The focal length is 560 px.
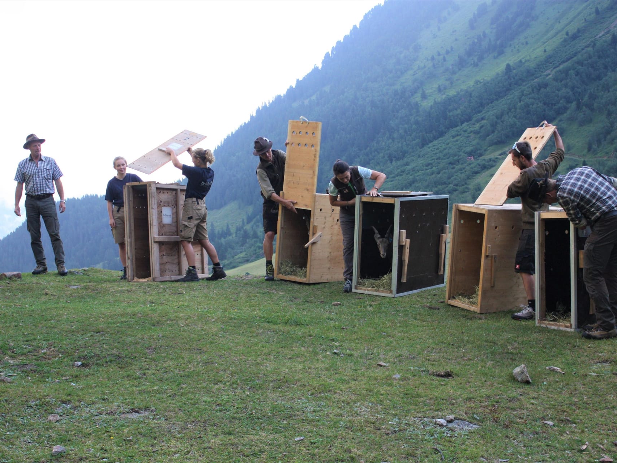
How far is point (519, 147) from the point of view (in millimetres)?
6912

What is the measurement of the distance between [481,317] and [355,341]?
2.05 metres

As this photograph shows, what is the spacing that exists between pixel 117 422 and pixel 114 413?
0.57 ft

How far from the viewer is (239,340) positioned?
613 cm

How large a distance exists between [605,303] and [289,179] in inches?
226

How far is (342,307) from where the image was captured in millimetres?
7956

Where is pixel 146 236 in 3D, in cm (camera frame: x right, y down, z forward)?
(-311, 9, 1085)

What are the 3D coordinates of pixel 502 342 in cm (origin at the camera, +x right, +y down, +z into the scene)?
(210, 120, 607)

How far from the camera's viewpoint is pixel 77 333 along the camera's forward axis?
6.11m

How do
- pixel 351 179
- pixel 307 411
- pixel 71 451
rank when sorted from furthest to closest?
1. pixel 351 179
2. pixel 307 411
3. pixel 71 451

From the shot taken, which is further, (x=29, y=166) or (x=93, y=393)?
(x=29, y=166)

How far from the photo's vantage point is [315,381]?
492cm

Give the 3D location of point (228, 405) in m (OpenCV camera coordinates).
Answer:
(-0.62, 1.35, 4.38)

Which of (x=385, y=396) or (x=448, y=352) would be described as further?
(x=448, y=352)

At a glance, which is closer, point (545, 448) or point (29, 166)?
point (545, 448)

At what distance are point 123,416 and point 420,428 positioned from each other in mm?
2165

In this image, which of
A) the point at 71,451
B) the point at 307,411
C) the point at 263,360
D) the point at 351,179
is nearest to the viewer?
the point at 71,451

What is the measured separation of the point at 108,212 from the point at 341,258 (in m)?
4.37

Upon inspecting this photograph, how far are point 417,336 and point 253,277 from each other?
5496 mm

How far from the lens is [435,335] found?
6.44m

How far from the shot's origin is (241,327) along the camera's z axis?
668cm

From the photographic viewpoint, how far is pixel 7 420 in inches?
159

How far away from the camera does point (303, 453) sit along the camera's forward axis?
3.64 m
